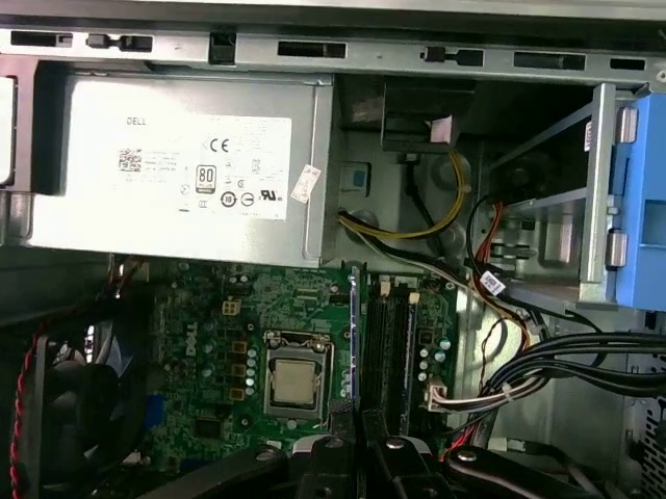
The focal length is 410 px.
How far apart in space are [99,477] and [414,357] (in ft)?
0.698

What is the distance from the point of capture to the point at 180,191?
0.176 meters

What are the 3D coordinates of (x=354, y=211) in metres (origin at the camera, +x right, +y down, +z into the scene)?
(0.018, -0.033, 0.321)

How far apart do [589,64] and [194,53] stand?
0.154m

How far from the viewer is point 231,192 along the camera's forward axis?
17.4 cm

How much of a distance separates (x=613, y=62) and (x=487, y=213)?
6.26 inches

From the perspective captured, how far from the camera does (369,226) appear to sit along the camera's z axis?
29.2 centimetres

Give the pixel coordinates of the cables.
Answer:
(562,367)

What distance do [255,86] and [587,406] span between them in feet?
1.096

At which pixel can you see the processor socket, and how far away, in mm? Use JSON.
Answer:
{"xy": [297, 377], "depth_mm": 311}

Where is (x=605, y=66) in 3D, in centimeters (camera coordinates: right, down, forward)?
(10.5, -7.2, 15.6)

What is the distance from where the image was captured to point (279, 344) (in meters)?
0.314

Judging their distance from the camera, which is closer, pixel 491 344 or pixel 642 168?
pixel 642 168

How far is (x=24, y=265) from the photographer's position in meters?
0.192

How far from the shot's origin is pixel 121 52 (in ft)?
0.547

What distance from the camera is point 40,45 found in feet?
0.555

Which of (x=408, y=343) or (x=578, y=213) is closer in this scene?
(x=578, y=213)

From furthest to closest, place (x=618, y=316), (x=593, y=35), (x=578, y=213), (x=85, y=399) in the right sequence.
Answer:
1. (x=618, y=316)
2. (x=578, y=213)
3. (x=85, y=399)
4. (x=593, y=35)

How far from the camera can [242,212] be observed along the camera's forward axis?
6.86 inches

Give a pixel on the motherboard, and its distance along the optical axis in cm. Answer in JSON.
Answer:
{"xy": [208, 313], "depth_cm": 32.0}
